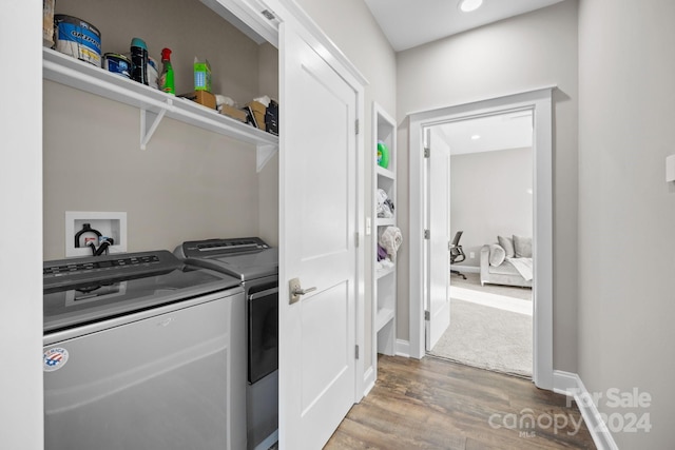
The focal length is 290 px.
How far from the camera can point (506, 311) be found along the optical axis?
377 cm

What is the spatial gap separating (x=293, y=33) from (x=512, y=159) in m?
6.42

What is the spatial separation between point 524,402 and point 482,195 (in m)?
5.42

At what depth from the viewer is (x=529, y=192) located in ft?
20.0

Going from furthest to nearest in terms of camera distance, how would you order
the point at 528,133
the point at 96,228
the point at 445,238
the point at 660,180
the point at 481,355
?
the point at 528,133 > the point at 445,238 > the point at 481,355 > the point at 96,228 > the point at 660,180

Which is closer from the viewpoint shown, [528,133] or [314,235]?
[314,235]

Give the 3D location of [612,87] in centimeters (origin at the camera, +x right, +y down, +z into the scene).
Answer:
(134, -67, 143)

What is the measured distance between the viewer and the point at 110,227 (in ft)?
4.58

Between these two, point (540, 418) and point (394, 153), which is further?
point (394, 153)

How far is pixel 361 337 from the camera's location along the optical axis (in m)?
1.91

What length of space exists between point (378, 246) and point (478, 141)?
437 centimetres

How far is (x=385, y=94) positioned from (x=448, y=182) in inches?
53.9

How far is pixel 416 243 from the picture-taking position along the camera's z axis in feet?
8.23

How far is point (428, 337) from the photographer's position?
2619mm

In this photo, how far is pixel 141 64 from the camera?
1.33 meters

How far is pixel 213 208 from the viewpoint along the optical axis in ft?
6.31

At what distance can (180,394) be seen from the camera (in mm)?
1021

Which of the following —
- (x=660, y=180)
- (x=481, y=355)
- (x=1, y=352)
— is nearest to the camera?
(x=1, y=352)

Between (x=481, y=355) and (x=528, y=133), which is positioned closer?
(x=481, y=355)

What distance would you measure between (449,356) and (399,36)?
271 centimetres

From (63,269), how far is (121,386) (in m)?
0.60

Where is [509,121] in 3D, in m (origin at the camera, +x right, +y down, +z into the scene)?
(2.59, -1.55, 4.42)

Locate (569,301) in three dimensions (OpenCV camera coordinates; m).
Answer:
(1.59, 0.53, 2.03)
